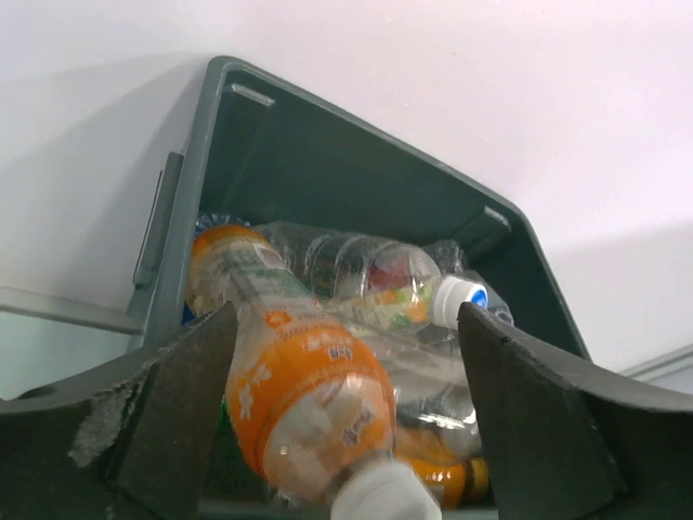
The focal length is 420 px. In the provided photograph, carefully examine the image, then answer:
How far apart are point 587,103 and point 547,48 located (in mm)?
69

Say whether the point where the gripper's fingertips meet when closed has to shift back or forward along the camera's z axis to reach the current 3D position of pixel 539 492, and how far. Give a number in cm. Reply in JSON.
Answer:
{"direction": "back", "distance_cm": 6.3}

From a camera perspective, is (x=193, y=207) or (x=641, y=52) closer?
(x=193, y=207)

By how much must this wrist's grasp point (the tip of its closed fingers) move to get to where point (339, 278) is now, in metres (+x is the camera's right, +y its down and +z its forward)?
(-0.006, -0.007, 0.142)

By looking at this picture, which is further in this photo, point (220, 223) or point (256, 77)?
point (220, 223)

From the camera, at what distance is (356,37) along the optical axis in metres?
0.272

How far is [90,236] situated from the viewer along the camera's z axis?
38.6 centimetres

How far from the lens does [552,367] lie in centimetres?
8.7

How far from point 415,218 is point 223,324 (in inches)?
11.26

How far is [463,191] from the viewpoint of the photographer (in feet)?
1.236

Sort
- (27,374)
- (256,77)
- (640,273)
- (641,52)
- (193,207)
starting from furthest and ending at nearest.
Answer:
1. (640,273)
2. (27,374)
3. (641,52)
4. (256,77)
5. (193,207)

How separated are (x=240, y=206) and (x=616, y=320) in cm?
60.3

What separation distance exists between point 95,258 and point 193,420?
1.198 ft

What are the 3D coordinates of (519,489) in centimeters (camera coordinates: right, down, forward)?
(3.9, 5.2, 9.7)

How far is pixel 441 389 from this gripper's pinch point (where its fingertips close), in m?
0.137

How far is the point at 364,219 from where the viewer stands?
1.284 ft

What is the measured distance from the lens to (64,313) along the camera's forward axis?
44.4 cm

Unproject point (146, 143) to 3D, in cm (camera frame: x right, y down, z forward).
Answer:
(-15.4, -9.1, 31.8)

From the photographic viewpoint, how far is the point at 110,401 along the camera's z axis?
7.4cm

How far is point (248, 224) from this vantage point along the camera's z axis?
37.6 cm

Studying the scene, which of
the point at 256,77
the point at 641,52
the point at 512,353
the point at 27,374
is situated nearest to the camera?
the point at 512,353

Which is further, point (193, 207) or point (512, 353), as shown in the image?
point (193, 207)

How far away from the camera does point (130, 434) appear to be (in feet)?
0.264

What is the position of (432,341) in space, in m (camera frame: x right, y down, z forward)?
(0.052, 0.050, 0.269)

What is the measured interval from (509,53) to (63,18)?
28.3 centimetres

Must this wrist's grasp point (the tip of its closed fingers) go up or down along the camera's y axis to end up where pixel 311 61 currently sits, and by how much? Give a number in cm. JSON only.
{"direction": "up", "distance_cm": 15.3}

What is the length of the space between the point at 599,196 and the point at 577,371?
402mm
